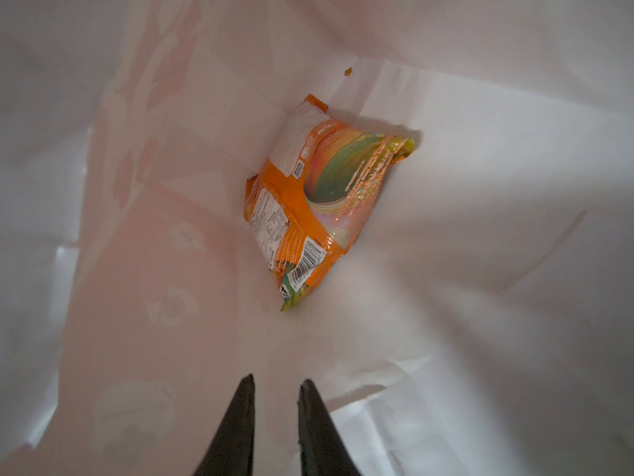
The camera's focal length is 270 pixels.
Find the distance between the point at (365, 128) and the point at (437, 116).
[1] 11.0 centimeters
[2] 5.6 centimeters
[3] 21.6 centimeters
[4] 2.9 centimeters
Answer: 2
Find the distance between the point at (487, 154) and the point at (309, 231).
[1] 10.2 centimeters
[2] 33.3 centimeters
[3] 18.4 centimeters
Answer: 1
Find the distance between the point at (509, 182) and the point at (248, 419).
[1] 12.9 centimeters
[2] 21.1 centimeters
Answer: 1
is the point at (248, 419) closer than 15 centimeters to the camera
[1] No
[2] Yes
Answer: 2
